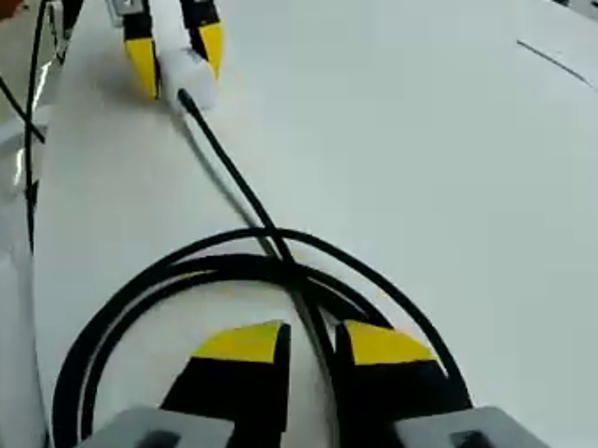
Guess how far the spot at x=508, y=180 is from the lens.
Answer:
21.9 centimetres
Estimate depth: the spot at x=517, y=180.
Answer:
21.9 centimetres
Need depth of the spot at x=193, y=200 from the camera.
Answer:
20.5 centimetres
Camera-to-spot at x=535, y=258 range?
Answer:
17.5 centimetres
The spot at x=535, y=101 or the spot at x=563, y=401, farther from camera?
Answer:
the spot at x=535, y=101
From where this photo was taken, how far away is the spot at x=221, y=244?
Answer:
18.3 centimetres
